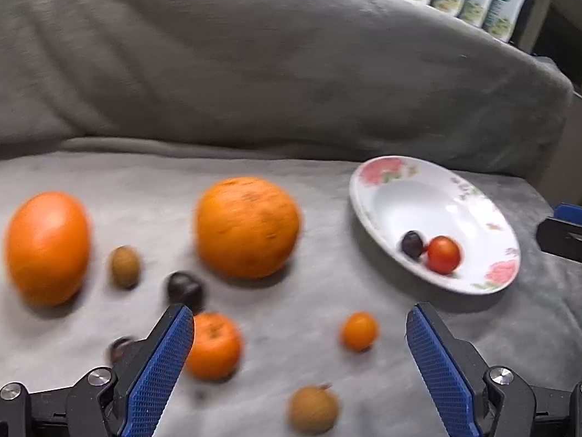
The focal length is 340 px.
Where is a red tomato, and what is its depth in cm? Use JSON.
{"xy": [443, 255], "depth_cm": 26.0}
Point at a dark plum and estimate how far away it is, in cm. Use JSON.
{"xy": [412, 244], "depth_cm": 26.8}
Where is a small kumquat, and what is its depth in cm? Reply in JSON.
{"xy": [358, 331], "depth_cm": 19.8}
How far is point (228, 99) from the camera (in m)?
0.294
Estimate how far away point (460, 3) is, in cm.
43.2
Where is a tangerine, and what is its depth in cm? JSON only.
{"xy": [215, 346], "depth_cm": 16.3}
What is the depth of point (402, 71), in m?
0.314
